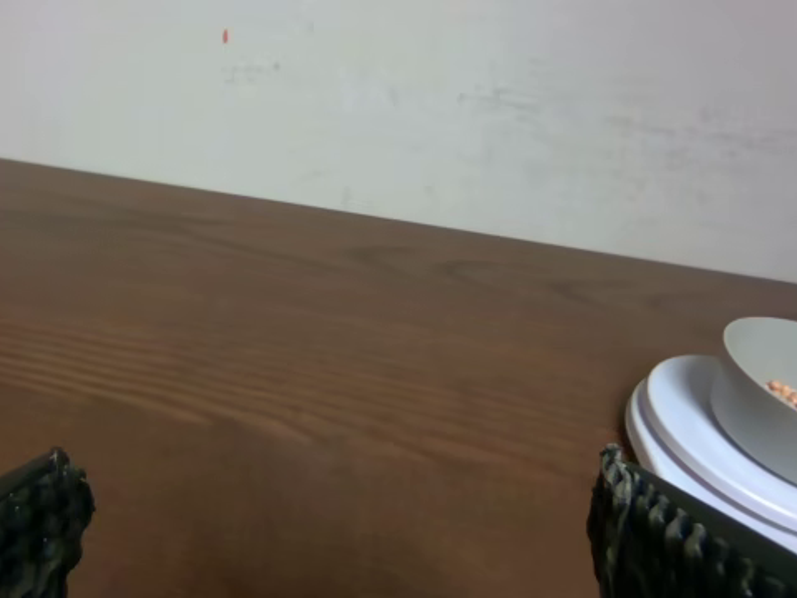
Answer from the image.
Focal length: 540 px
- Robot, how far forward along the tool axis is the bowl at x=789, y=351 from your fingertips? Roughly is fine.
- I'd say 22 cm.
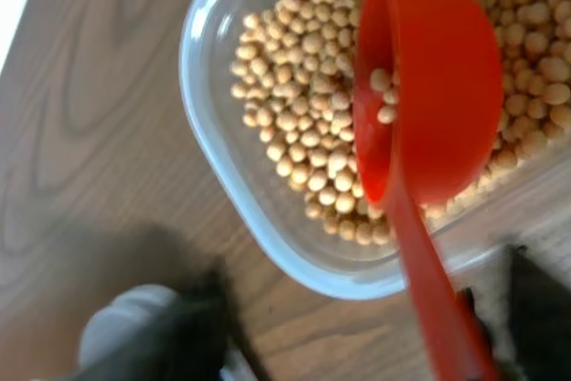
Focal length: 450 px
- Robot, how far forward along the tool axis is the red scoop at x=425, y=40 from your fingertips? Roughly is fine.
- I'd say 2 cm.
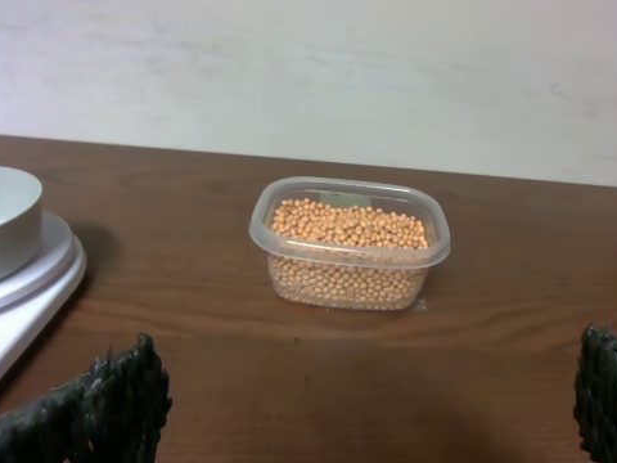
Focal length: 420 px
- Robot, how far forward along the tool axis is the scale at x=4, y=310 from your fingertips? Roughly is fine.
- I'd say 16 cm.
